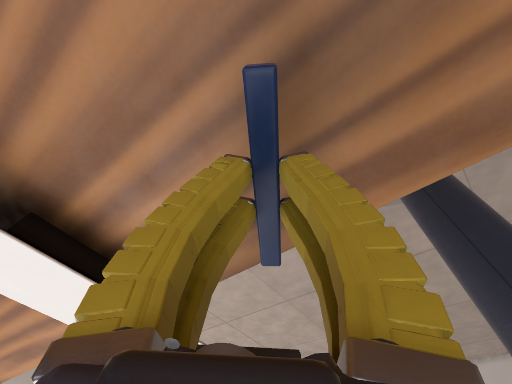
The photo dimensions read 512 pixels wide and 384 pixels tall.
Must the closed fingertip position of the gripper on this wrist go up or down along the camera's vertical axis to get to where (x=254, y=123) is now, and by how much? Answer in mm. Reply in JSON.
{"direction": "up", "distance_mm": 33}

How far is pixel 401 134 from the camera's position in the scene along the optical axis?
0.569ft

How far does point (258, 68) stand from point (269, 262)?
0.437 ft

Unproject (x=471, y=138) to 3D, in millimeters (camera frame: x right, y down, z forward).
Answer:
(157, -39, 171)

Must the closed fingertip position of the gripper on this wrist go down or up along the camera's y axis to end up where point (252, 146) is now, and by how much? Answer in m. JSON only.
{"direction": "up", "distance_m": 0.022}

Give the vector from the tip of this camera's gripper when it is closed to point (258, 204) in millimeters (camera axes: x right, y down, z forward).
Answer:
(-5, 10, 2)

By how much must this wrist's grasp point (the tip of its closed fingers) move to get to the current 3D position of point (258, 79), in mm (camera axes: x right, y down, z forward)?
(-6, -49, -40)

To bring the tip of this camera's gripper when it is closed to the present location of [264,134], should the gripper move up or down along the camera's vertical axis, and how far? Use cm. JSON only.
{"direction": "up", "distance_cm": 2.8}

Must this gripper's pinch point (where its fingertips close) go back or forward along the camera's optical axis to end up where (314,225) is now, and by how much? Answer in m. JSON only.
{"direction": "back", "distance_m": 0.049}

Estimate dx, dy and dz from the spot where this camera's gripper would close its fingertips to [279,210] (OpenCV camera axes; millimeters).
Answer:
(8, 14, 4)

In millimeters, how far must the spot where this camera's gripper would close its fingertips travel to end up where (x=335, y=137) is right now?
74

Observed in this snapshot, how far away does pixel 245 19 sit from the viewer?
141 millimetres

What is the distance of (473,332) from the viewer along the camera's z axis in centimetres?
170.3

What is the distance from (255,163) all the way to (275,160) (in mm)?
11

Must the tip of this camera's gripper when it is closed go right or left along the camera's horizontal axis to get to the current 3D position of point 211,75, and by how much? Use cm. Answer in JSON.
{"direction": "left", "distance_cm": 3.7}

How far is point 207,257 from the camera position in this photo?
0.378 feet

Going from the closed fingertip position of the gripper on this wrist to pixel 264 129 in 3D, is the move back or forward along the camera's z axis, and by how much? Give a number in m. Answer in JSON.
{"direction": "back", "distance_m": 0.026}

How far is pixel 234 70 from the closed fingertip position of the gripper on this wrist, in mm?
83

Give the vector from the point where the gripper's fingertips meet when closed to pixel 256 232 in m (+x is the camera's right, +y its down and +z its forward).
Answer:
(-0.006, 0.044, 0.096)

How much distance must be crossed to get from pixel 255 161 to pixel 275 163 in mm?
11
